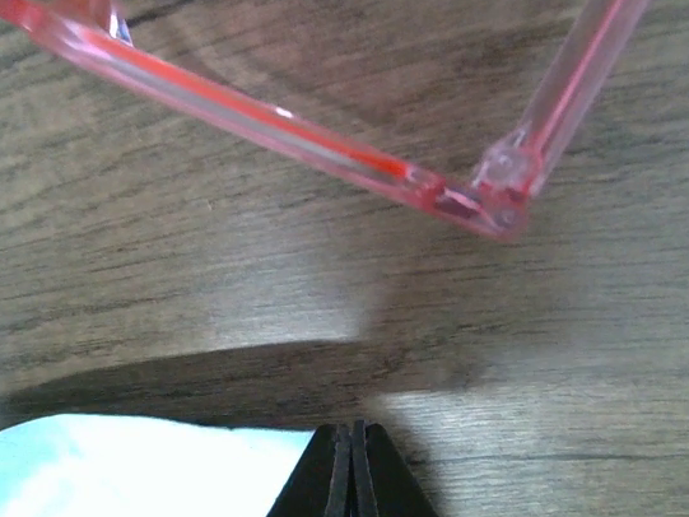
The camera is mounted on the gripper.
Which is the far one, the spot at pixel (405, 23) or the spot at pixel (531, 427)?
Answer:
The spot at pixel (531, 427).
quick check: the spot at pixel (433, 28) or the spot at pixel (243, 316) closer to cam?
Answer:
The spot at pixel (433, 28).
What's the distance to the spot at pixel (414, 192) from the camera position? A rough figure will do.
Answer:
4 inches.
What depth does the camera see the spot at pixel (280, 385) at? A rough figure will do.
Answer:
4 inches.
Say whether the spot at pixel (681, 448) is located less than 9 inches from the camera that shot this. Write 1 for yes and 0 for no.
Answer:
1
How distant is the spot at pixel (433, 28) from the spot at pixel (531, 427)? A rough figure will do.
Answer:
3 inches.
